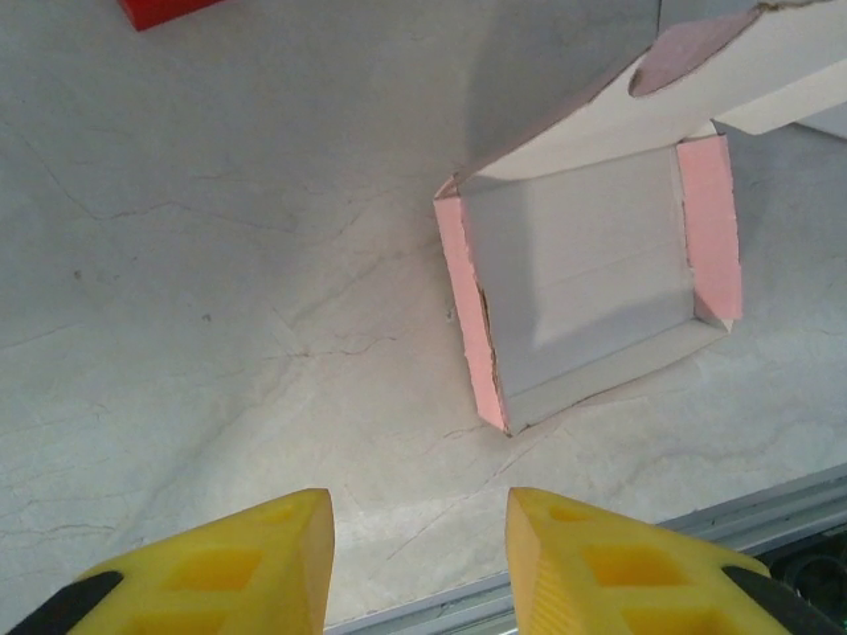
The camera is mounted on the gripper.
forward distance from the jaw tips along the tool axis to the paper box at (589, 237) (mm): 267
L/R of the paper box at (589, 237) w.r.t. gripper: right
